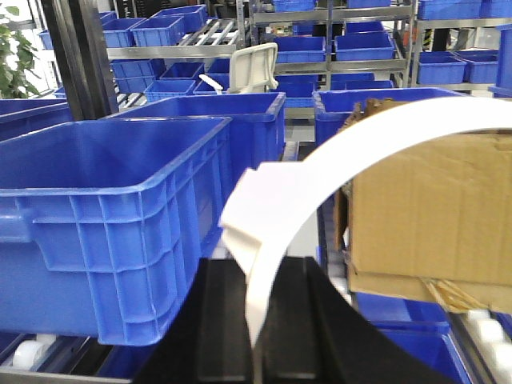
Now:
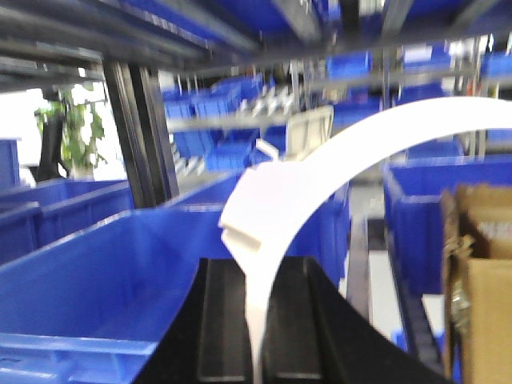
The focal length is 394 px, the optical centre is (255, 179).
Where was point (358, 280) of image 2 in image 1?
hidden
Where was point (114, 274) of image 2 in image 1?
[59, 177]
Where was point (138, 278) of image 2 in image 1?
[83, 184]
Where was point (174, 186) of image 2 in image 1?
[113, 106]
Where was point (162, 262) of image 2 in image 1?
[106, 170]
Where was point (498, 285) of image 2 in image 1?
hidden
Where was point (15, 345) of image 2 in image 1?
out of view
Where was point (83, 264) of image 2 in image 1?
[28, 164]
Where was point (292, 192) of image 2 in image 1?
moved
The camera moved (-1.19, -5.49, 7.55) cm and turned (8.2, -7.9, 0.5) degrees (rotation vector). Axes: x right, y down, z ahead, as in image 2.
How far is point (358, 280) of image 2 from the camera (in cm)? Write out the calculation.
Same point in image 1: hidden, so can't triangulate
Depth by eye: about 73.1 cm
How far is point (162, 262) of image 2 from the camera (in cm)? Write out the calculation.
Same point in image 1: (106, 170)
Lens distortion: small
Without the rotation = (106, 170) rotated by (-8.2, 7.9, -0.5) degrees = (165, 227)
Disparity in y = 227 - 262 = -35 px
Pixels from centre = 227 - 179 = 48 px
Depth = (focal length * move down - pixels from centre * move ahead) / disparity = (394 * (-5.49) - 48 * 7.55) / (-35) = (-2163.06 - 362.4) / (-35) = -2525.46 / (-35) = 72.2 cm
